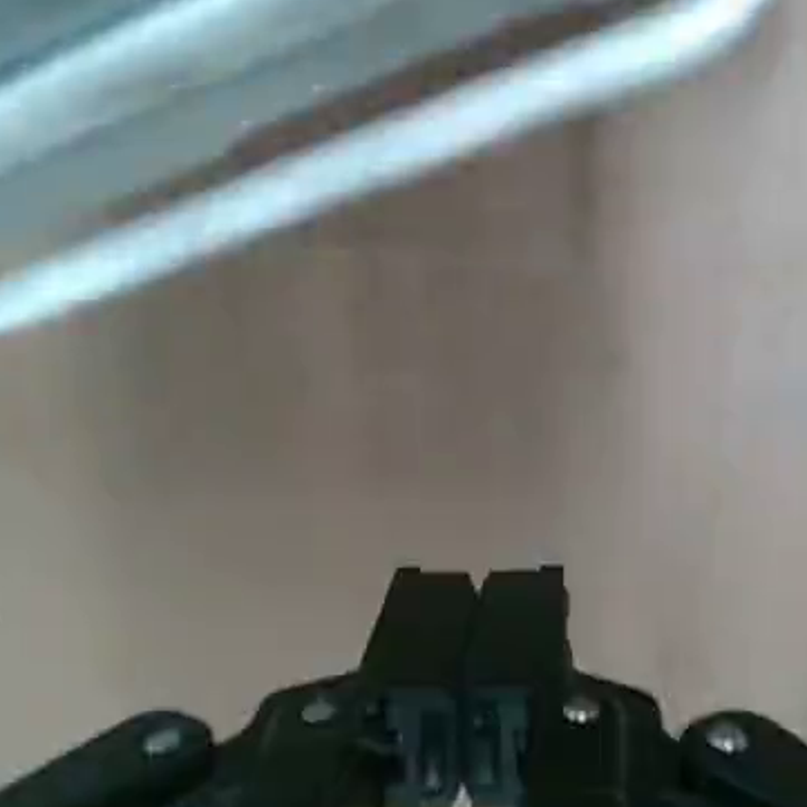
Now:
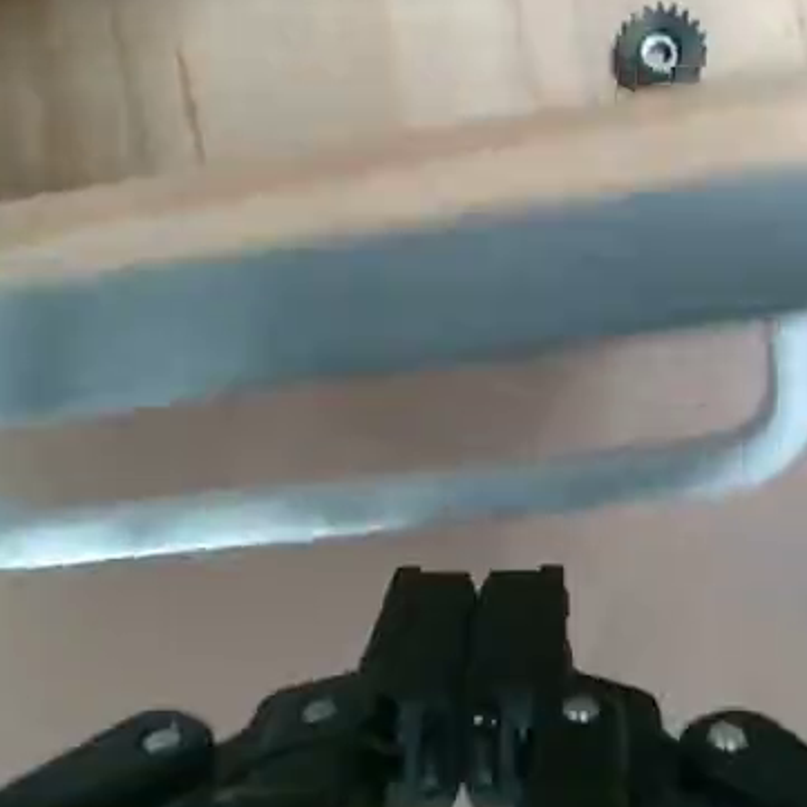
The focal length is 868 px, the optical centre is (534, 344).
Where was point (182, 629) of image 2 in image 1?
[252, 585]
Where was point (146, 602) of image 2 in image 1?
[212, 564]
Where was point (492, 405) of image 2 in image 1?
[514, 288]
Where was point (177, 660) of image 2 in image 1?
[253, 618]
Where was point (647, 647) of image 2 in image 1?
[722, 507]
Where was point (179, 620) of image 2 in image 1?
[248, 576]
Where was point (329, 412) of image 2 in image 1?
[354, 330]
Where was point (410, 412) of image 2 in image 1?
[433, 313]
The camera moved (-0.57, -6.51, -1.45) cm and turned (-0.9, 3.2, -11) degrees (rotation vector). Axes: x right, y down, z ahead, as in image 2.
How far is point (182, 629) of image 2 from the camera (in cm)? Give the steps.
In image 1: (252, 585)
Lens distortion: small
Corrected for the turn = (252, 585) rotated by (0.9, -3.2, 11) degrees = (158, 512)
Disparity in y = 512 − 629 = -117 px
Pixels from centre = 512 − 344 = 168 px
Depth = (focal length × move down − pixels from centre × move ahead) ÷ disparity = (868 × (-6.51) − 168 × (-1.45)) ÷ (-117) = (-5650.68 − (-243.6)) ÷ (-117) = -5407.08 ÷ (-117) = 46.2 cm
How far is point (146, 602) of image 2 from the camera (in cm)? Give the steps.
In image 1: (212, 564)
Lens distortion: small
Corrected for the turn = (212, 564) rotated by (0.9, -3.2, 11) degrees = (121, 483)
Disparity in y = 483 − 602 = -119 px
Pixels from centre = 483 − 344 = 139 px
Depth = (focal length × move down − pixels from centre × move ahead) ÷ disparity = (868 × (-6.51) − 139 × (-1.45)) ÷ (-119) = (-5650.68 − (-201.55)) ÷ (-119) = -5449.13 ÷ (-119) = 45.8 cm
